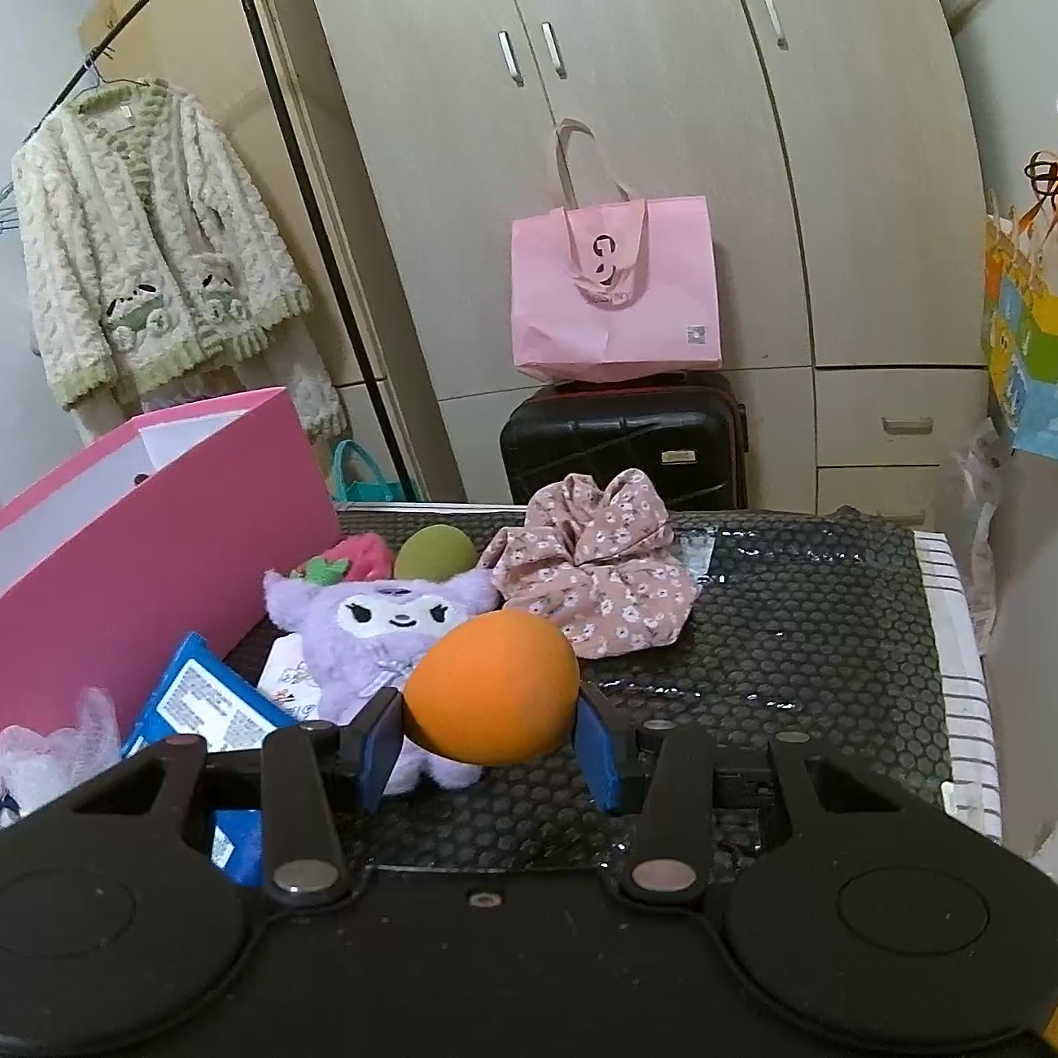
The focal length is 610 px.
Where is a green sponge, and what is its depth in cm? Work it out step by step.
Location: (436, 550)
Opposite edges: (399, 549), (478, 556)
Size in the image = √((478 − 399)² + (556 − 549)²) = 79 px
Physical size ≈ 4.0 cm
Distance from the camera = focal length × physical size ÷ size in the image = 610 × 4.0 ÷ 79 = 30.9 cm
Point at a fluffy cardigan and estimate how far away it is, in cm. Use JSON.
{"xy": [143, 245], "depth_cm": 86.8}
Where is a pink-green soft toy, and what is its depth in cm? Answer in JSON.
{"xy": [343, 562], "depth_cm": 29.4}
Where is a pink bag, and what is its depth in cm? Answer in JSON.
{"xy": [615, 294], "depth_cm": 80.0}
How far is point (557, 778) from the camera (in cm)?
20.3
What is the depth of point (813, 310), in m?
0.806
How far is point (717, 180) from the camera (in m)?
0.742
